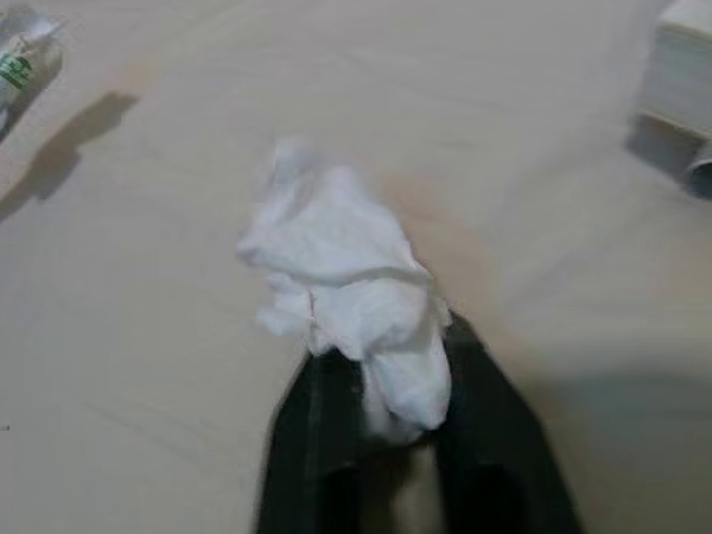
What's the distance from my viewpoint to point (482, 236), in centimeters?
Roughly 11 centimeters from the viewpoint.
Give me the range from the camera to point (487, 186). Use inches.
Approximately 5 inches.
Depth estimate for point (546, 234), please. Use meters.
That's 0.11 meters.
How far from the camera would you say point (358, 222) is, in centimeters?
Its depth is about 9 centimeters.
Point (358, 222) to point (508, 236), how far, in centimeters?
~4 centimeters
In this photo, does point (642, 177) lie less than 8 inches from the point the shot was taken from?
Yes
